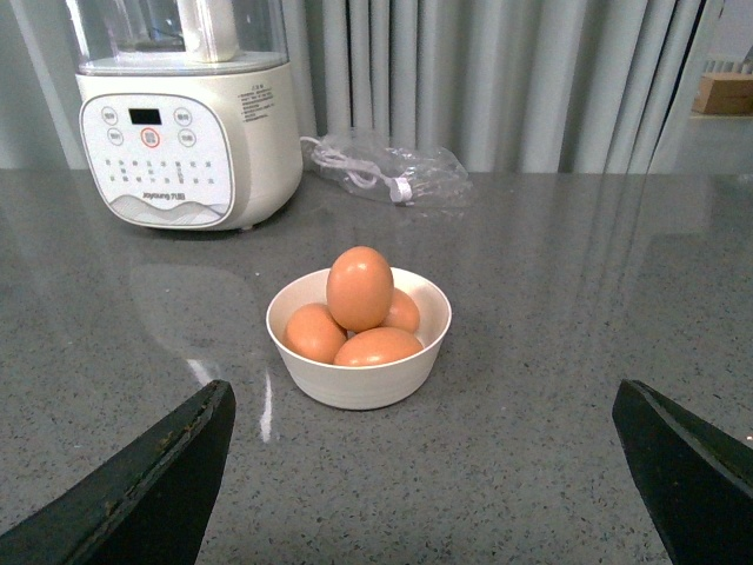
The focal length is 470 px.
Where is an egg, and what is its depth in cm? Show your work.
Pixel: (359, 281)
Edges: (360, 246), (360, 331)
Span in the image = 331 - 246 = 85 px
Real span: about 5.2 cm
Depth = focal length * real span / span in the image = 470 * 5.2 / 85 = 28.8 cm
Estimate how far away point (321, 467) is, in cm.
25.5
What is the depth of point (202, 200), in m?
0.467
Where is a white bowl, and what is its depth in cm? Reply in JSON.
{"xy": [380, 385], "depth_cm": 27.1}
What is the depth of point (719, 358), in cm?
33.2
